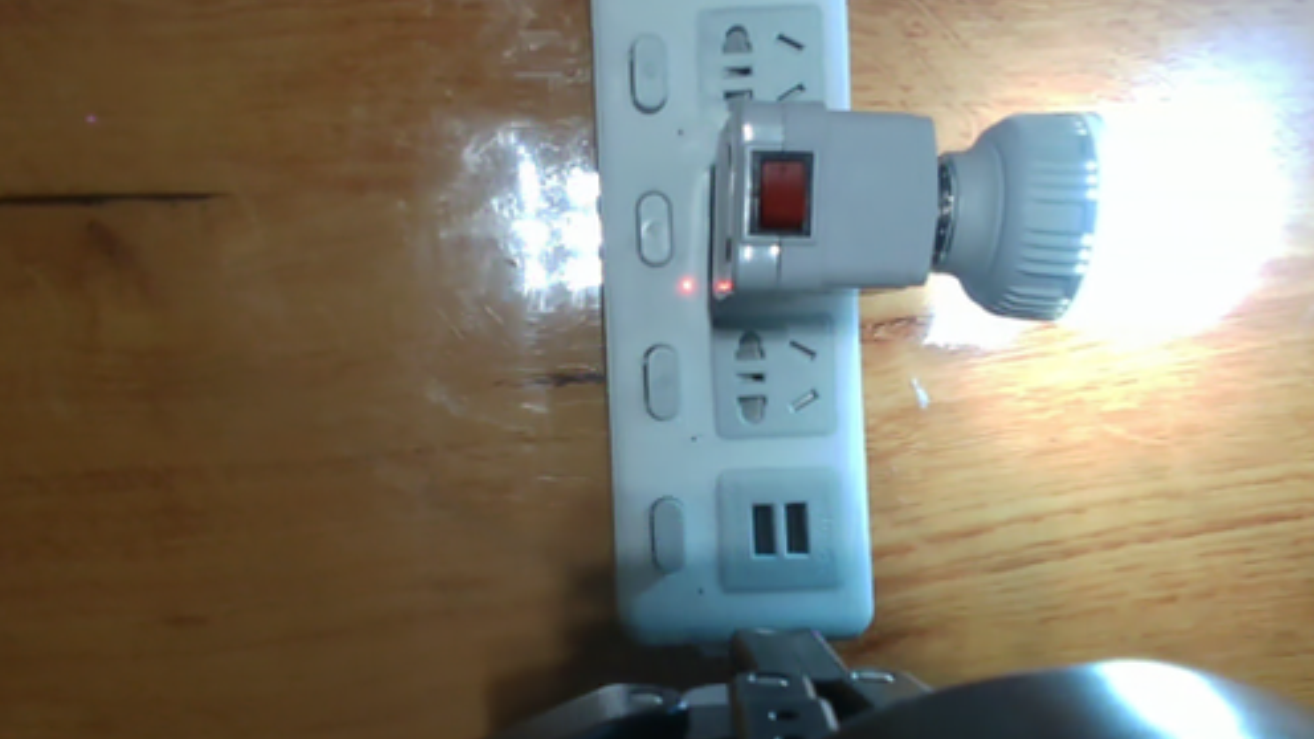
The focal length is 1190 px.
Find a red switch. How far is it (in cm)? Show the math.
Location: (782, 178)
Edge pixels: (784, 157), (784, 234)
Size in pixels = 234 - 157 = 77 px
Actual size ~ 1.7 cm
Distance from the camera = focal length * actual size / size in pixels = 1190 * 1.7 / 77 = 26.3 cm
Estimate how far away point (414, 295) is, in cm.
36.2
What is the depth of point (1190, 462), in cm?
35.7
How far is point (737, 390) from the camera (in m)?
0.329
